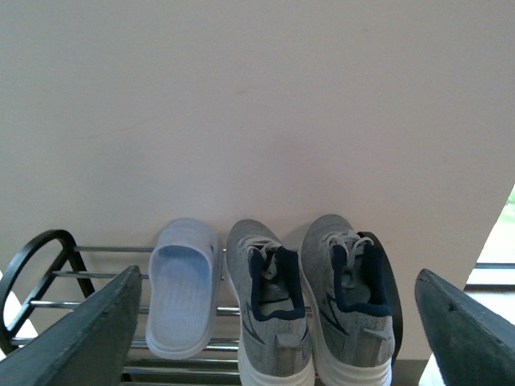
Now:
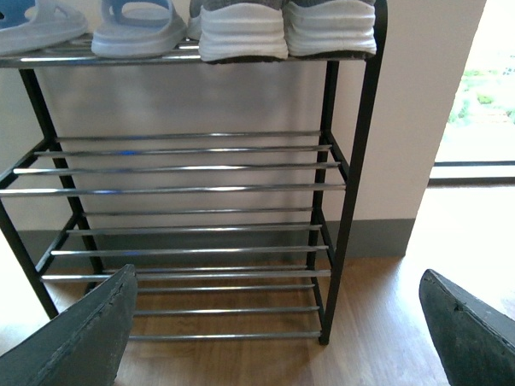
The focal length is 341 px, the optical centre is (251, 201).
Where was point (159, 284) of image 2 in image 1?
hidden
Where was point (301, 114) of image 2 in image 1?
hidden
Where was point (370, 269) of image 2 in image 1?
hidden
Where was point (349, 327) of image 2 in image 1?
hidden
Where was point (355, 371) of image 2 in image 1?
hidden
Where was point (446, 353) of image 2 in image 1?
on the gripper
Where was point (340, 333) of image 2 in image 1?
hidden
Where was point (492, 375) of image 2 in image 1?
on the gripper
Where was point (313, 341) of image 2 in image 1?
hidden
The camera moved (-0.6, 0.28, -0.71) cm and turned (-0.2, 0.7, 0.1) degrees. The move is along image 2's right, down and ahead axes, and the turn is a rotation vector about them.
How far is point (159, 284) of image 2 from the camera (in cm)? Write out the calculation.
Same point in image 1: hidden, so can't triangulate
Estimated depth ~ 77.1 cm
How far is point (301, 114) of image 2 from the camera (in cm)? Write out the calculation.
Same point in image 1: hidden, so can't triangulate
Estimated depth ~ 62.2 cm
